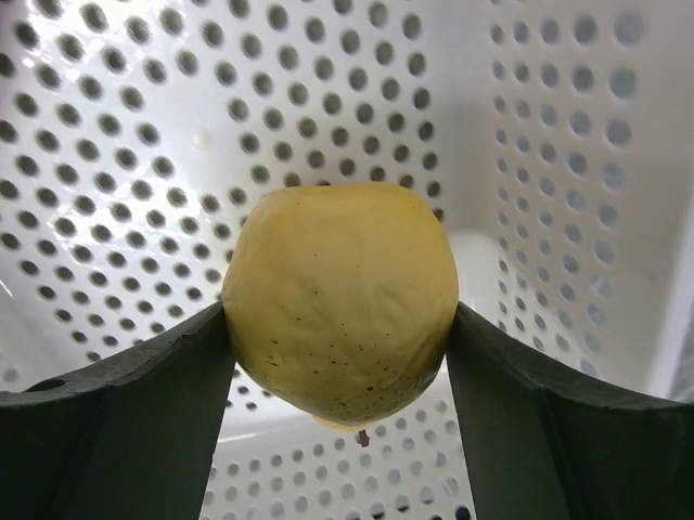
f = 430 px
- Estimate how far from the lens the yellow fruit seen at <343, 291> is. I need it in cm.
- 11.4 cm
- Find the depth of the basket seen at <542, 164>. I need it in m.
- 0.135 m
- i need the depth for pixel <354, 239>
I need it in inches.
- 4.6 in
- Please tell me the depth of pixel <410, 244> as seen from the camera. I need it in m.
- 0.121 m
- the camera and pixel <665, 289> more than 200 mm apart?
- no
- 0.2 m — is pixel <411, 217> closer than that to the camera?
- yes
